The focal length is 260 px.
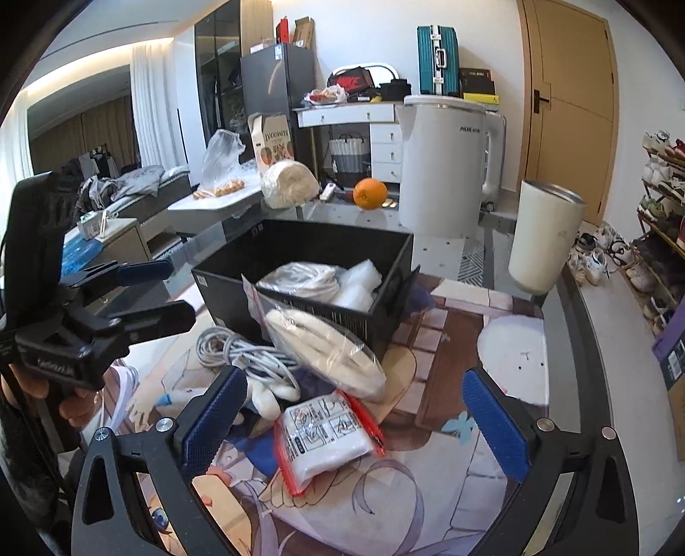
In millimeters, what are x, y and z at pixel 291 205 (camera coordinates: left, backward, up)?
(137, -529, 197)

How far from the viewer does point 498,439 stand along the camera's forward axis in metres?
0.07

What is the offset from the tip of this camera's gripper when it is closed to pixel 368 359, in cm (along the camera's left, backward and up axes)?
(-0.7, -2.5, -0.1)

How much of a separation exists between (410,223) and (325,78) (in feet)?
8.18

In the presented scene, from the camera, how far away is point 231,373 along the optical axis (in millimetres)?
94

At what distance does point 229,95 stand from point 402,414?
314.0cm

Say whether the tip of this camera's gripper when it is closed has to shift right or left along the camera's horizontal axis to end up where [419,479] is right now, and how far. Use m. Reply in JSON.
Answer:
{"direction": "right", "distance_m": 0.040}

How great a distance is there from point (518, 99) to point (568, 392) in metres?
2.34

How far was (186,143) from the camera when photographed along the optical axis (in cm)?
243.6

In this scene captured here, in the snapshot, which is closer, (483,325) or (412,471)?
(412,471)

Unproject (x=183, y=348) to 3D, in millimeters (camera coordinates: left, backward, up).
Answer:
(180, -229, -54)

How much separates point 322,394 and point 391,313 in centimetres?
8.5

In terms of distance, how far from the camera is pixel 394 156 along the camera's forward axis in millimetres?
1778

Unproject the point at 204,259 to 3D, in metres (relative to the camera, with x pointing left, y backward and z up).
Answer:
(0.145, -0.221, 0.036)

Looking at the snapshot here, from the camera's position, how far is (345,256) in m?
0.28

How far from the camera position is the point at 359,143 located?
1.85 metres

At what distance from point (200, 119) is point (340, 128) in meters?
1.76

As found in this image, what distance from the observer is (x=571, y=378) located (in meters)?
0.18

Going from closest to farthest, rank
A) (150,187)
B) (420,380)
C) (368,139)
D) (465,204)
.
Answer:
(420,380)
(465,204)
(150,187)
(368,139)

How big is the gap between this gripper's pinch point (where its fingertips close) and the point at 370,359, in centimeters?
2.6

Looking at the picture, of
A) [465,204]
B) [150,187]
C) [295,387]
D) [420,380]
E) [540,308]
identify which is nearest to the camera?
[295,387]

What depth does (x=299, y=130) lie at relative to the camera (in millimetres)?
1959

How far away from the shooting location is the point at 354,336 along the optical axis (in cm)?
15.6

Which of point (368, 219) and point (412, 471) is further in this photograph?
point (368, 219)

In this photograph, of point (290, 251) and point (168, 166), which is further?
point (168, 166)

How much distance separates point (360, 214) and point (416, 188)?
5.29 inches

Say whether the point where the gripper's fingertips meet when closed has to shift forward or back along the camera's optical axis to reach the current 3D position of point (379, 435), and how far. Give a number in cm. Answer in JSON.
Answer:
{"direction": "forward", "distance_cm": 2.1}
